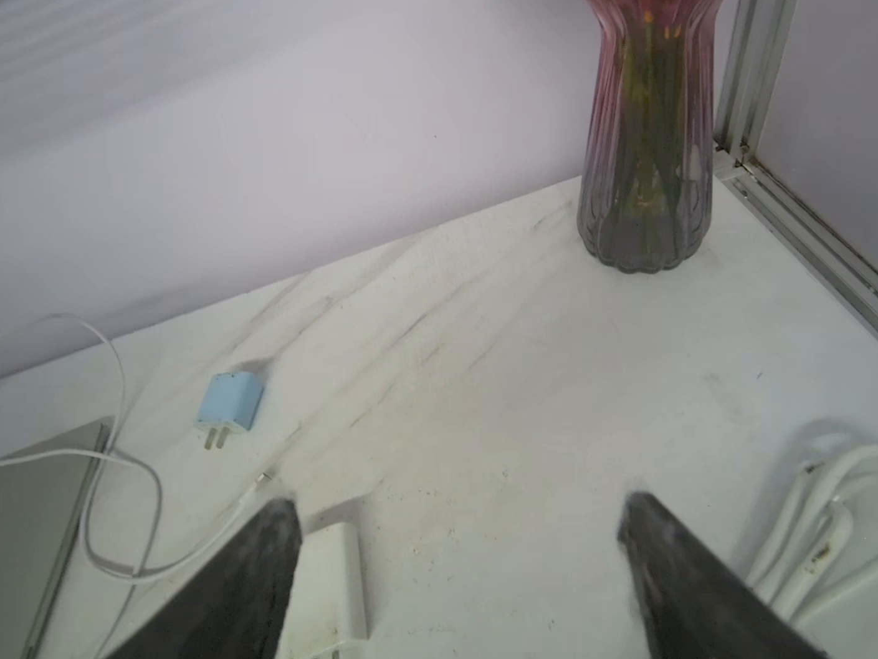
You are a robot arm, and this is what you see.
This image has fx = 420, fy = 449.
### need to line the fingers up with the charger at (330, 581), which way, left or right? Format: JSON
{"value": "left"}

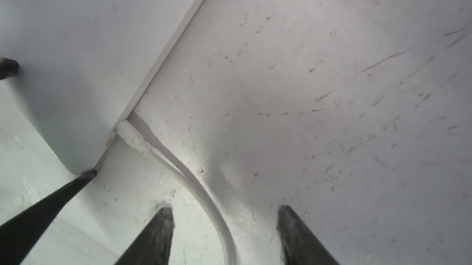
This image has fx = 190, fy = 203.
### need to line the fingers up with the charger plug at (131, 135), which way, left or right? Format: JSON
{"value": "left"}

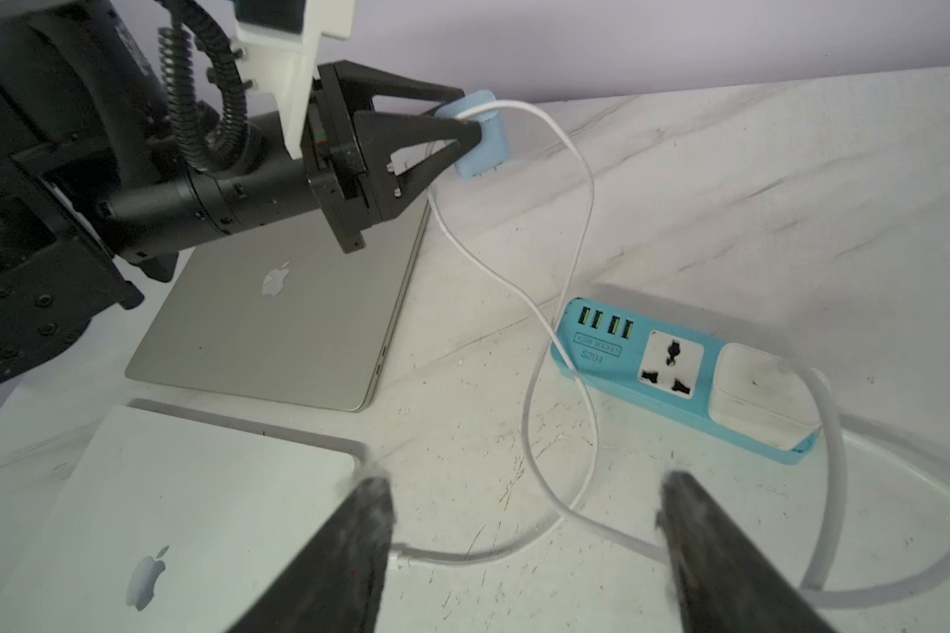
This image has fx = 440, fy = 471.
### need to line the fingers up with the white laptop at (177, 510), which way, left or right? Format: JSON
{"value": "left"}

